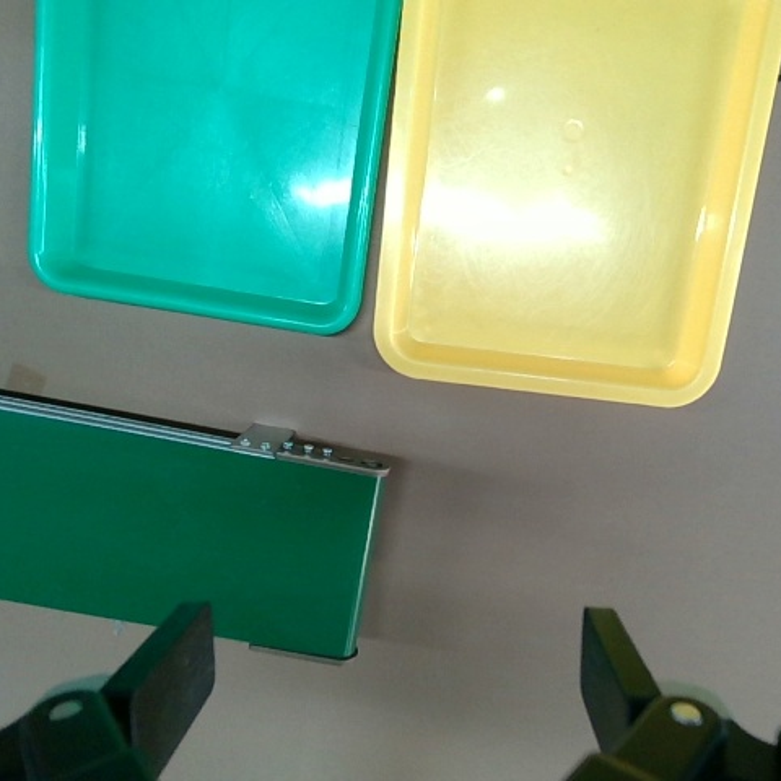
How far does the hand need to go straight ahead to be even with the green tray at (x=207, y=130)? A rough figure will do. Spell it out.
three hundred forty millimetres

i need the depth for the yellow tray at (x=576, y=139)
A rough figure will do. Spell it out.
four hundred seventy millimetres

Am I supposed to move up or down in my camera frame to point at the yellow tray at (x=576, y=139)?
up

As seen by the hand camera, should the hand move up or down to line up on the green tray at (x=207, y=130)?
up

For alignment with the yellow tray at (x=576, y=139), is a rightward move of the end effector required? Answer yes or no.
yes

